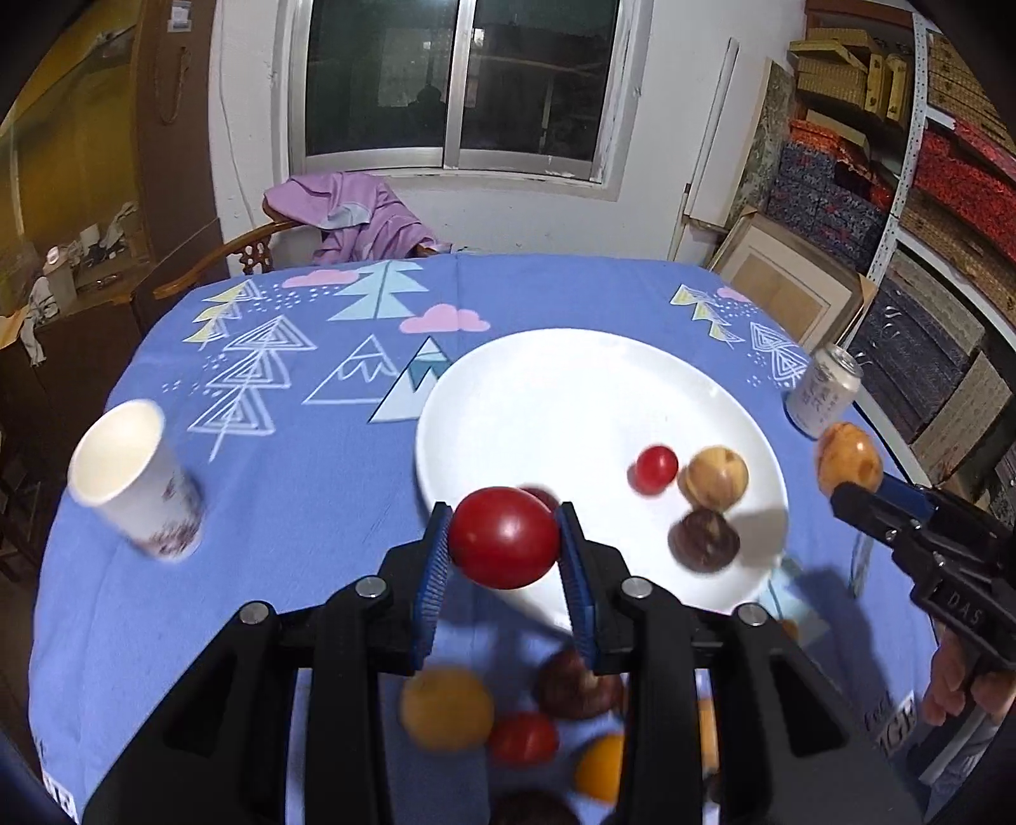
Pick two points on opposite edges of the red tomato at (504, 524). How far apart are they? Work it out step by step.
Real span ≈ 2.9 cm
Endpoints: (504, 487), (504, 589)
Apparent span = 589 - 487 = 102 px
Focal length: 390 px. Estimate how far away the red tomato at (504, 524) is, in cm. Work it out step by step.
Depth = focal length * real span / apparent span = 390 * 2.9 / 102 = 11.1 cm
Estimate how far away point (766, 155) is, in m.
1.011
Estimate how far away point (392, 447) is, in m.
0.260
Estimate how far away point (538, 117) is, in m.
1.051
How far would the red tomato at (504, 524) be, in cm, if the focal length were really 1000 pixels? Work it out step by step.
Depth = focal length * real span / apparent span = 1000 * 2.9 / 102 = 28.4 cm
